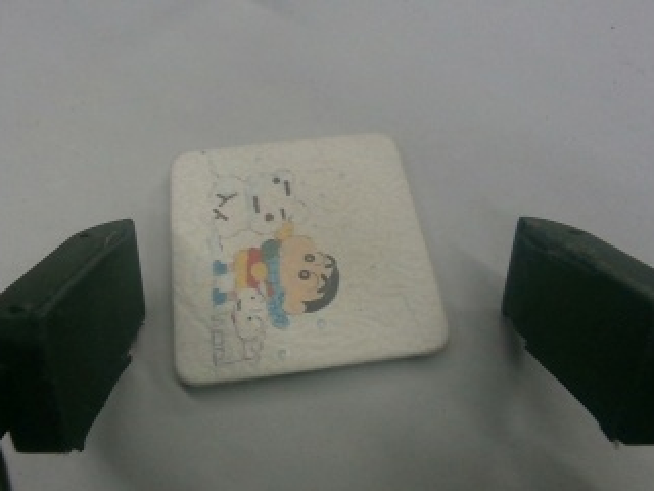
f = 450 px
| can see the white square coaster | 1. |
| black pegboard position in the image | Black pegboard not found. |
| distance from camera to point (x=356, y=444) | 4 inches. |
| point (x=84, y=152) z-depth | 4 inches. |
